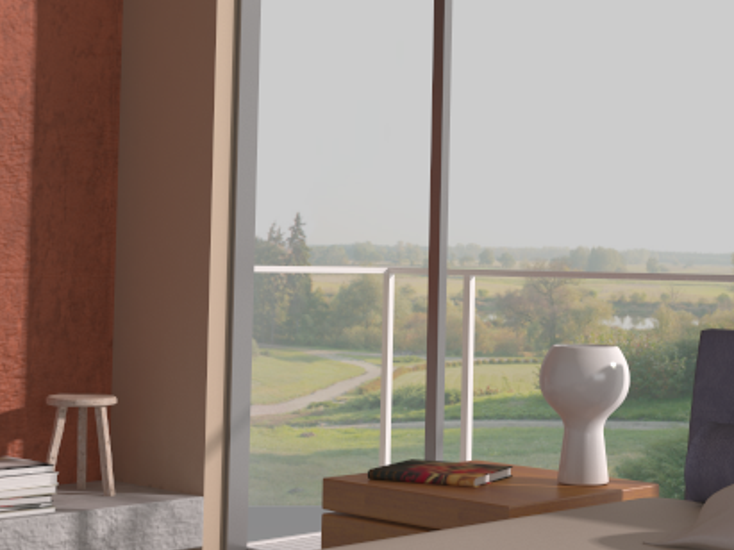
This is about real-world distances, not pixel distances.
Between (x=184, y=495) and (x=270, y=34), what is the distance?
1739 centimetres

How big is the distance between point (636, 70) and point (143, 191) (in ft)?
58.3

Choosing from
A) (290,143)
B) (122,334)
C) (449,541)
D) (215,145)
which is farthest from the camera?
(290,143)

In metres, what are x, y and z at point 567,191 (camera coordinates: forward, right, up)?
(22.85, 2.90, 1.20)

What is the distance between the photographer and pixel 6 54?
5.78 metres

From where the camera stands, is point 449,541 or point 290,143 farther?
point 290,143

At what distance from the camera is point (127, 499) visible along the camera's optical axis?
18.4 feet

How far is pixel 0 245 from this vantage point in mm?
5786

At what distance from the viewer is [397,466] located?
4.02 m

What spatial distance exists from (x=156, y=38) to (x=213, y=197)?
695 mm

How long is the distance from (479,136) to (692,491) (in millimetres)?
19412

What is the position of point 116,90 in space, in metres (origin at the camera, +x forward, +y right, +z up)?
(6.10, -0.94, 0.70)

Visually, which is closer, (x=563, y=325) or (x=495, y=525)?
(x=495, y=525)

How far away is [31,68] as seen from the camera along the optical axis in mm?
5850

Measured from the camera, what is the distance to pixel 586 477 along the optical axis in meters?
3.87

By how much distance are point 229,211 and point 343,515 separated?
6.54 feet

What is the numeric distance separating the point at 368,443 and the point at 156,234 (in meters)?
17.0

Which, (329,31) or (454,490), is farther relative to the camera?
(329,31)

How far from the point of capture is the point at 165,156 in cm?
589

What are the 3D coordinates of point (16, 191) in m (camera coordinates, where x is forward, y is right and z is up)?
(5.83, -1.25, 0.30)

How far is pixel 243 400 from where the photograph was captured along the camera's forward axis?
5771mm

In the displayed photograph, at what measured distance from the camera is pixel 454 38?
22726 millimetres

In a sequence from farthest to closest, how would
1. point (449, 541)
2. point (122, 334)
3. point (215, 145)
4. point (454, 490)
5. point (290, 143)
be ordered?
point (290, 143) > point (122, 334) > point (215, 145) > point (454, 490) > point (449, 541)
